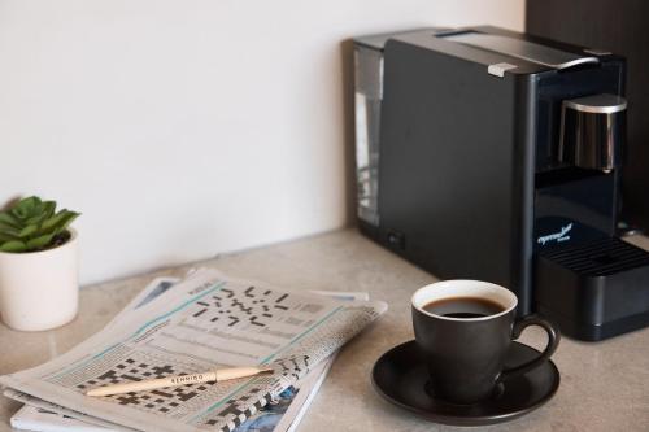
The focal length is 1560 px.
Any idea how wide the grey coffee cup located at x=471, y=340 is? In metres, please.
around 0.097 m
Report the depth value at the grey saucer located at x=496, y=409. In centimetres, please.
around 122.2 cm
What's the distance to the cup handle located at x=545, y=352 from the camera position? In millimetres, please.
around 1237 mm
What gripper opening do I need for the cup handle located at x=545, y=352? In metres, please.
around 0.036 m
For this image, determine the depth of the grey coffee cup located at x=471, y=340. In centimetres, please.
around 120.8 cm
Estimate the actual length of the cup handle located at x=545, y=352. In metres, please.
around 0.055 m
